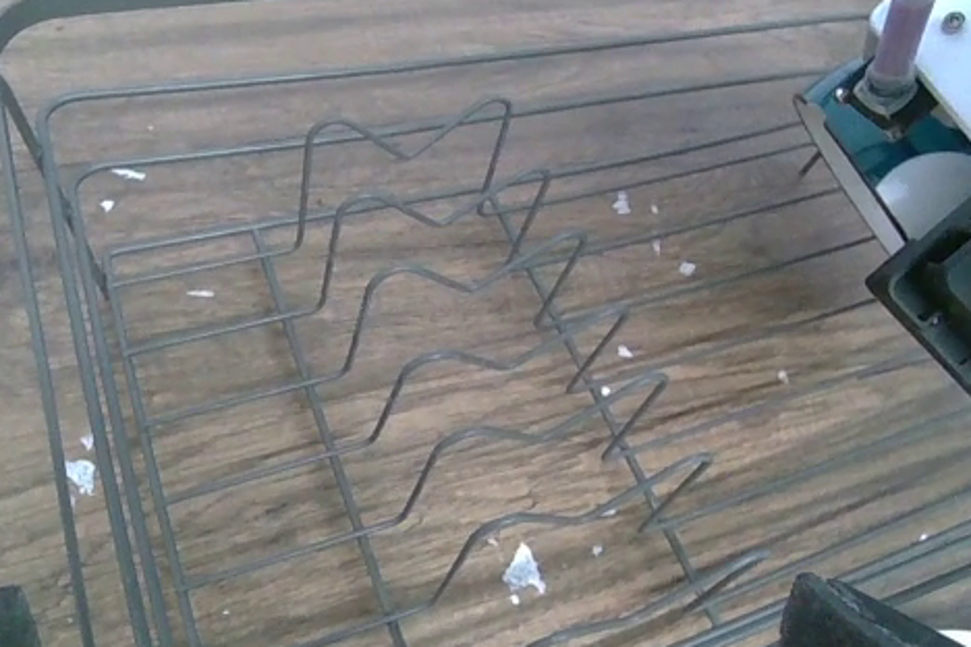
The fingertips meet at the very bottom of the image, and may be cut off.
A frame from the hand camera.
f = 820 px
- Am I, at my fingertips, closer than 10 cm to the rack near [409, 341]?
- No.
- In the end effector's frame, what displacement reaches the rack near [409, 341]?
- 0.2 cm right, 7.3 cm down and 23.6 cm forward.
